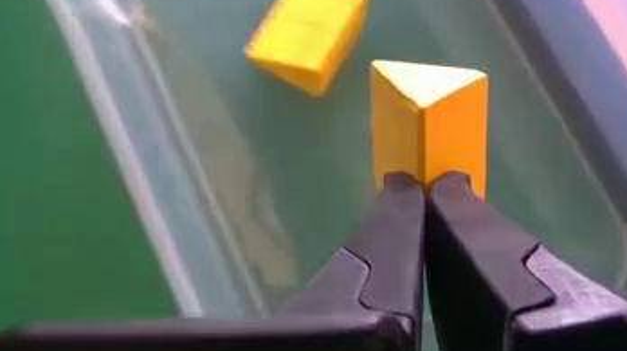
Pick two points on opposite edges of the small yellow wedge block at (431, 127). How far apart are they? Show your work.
True size: about 2.3 cm
Opposite edges: (371, 125), (488, 130)
Size in the image = sqrt((488 - 371)^2 + (130 - 125)^2) = 117 px
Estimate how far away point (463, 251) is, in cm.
7.4
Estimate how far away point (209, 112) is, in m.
0.192
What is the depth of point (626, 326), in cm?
3.7
